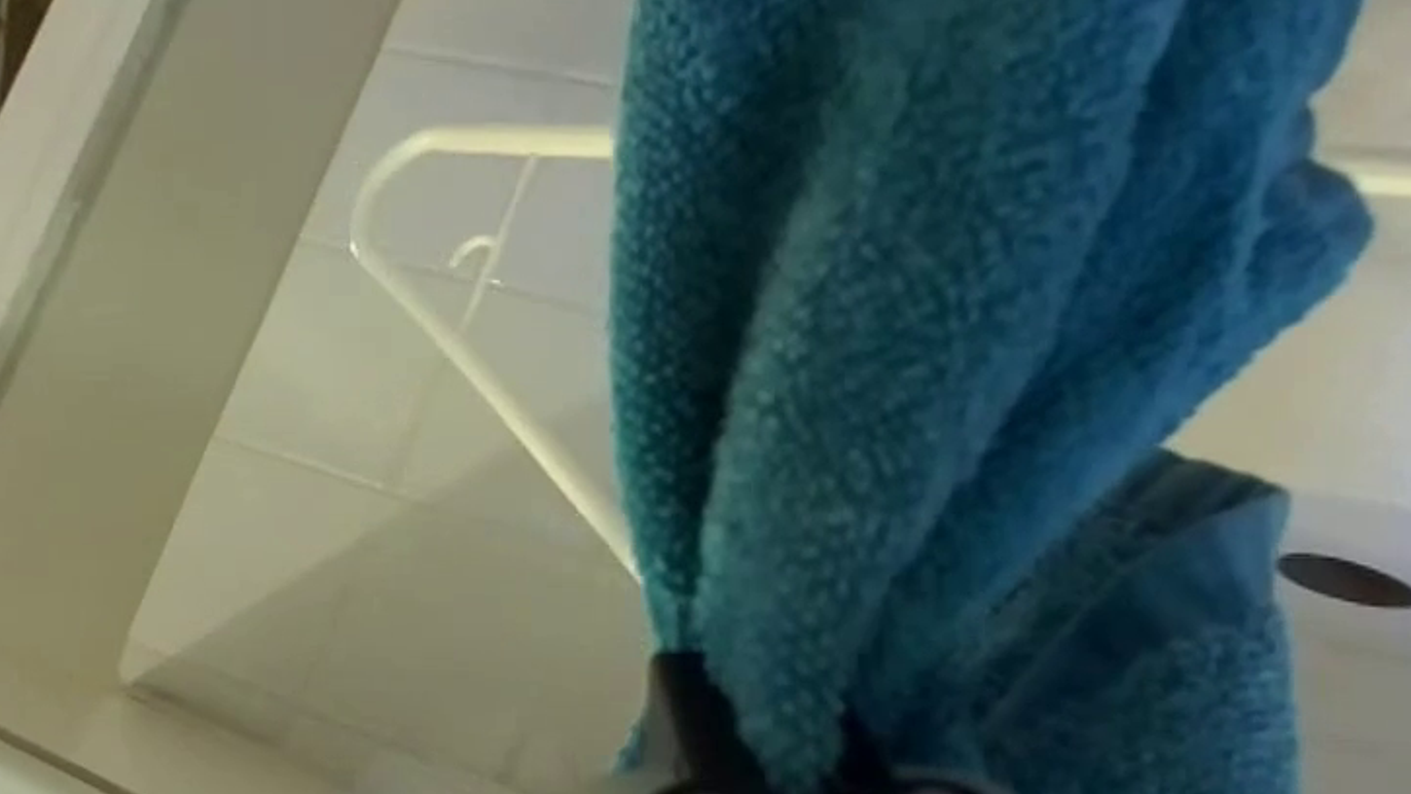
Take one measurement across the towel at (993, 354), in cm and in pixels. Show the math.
Real size ≈ 6.7 cm
Edge pixels: (612, 354), (1250, 354)
Size in pixels = 1250 − 612 = 638 px
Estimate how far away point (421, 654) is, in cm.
64.4
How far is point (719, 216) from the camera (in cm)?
15.0
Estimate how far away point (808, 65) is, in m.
0.146
